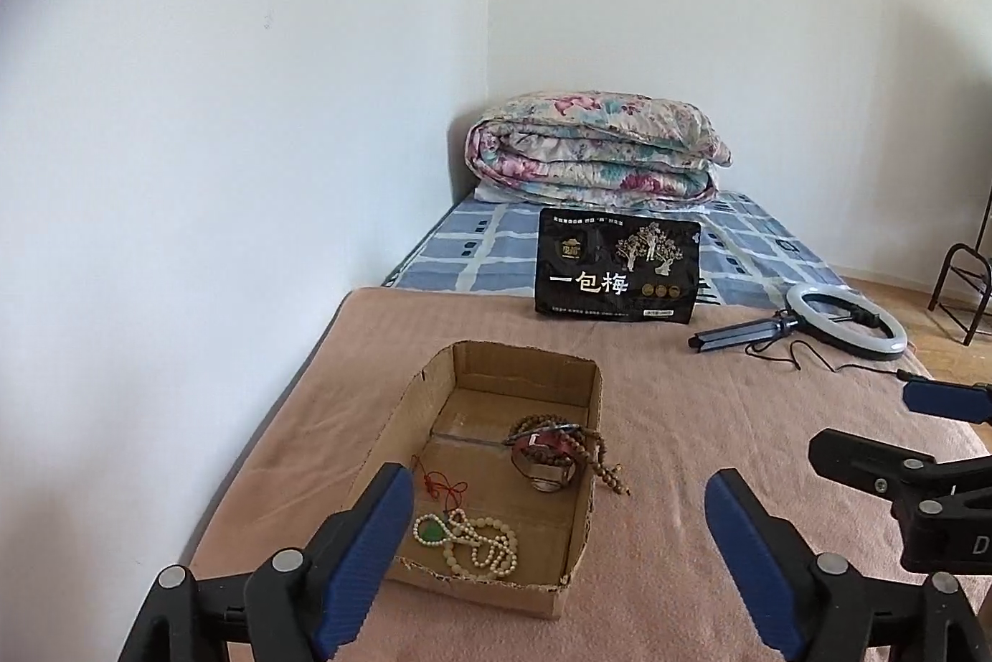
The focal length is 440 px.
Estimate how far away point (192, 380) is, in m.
0.320
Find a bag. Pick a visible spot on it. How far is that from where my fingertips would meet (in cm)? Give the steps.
Where the fingertips would meet: pixel (554, 468), depth ~ 13.1 cm
Bag: pixel (618, 271), depth ~ 61.4 cm
Forward = object depth - fingertip depth = 61.4 - 13.1 = 48.3 cm
Right of the fingertips ~ 9.0 cm
Down from the fingertips ~ -15.1 cm
Total distance = sqrt(forward**2 + right**2 + down**2) = sqrt(48.3**2 + 9.0**2 + (-15.1)**2) = 51.4 cm
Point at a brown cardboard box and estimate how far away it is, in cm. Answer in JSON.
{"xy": [410, 418], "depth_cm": 39.5}
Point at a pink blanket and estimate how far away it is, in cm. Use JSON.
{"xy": [697, 447], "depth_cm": 43.7}
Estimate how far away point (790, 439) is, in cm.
44.6
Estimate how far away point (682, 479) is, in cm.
40.2
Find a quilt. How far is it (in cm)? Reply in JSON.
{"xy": [597, 148], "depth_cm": 112.2}
